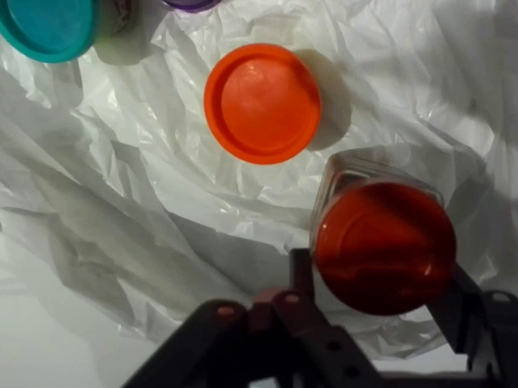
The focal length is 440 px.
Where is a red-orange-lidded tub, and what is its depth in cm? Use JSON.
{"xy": [262, 106], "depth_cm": 19.2}
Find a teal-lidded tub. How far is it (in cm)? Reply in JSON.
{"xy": [50, 25], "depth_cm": 19.3}
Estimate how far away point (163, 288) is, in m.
0.215
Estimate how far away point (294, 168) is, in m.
0.252
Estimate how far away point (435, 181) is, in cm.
23.3
